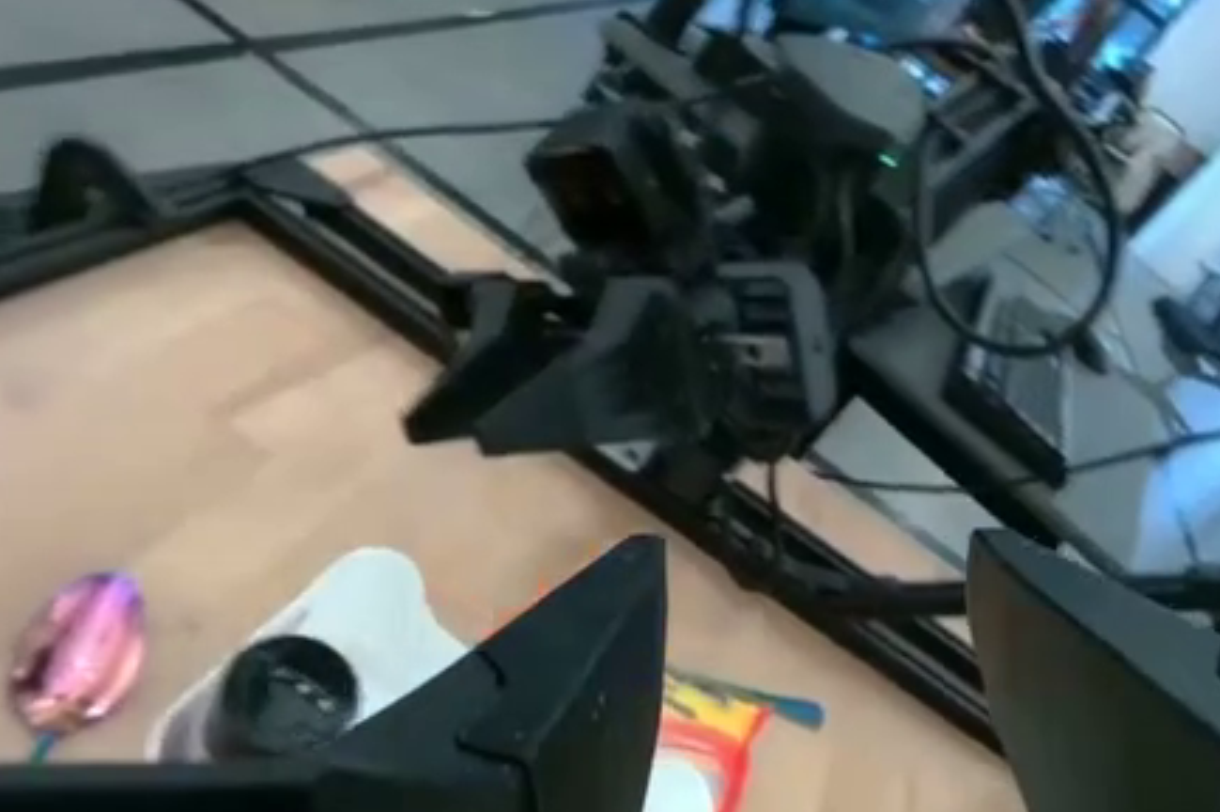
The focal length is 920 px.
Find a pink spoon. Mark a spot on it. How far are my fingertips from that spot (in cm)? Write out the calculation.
Where the fingertips would meet: at (810, 560), depth ≈ 11.0 cm
Pink spoon: at (83, 647), depth ≈ 36.2 cm
Forward = object depth - fingertip depth = 36.2 - 11.0 = 25.2 cm
Right of the fingertips ≈ -26.8 cm
Down from the fingertips ≈ 7.9 cm
Total distance = √(forward² + right² + down²) = √(25.2² + (-26.8)² + 7.9²) = 37.6 cm
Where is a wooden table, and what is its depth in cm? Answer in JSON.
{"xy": [12, 449], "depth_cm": 42.5}
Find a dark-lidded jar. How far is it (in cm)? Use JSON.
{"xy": [280, 692], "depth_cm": 29.6}
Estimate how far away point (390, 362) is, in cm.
61.5
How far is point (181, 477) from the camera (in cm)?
46.4
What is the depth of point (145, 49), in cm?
225.7
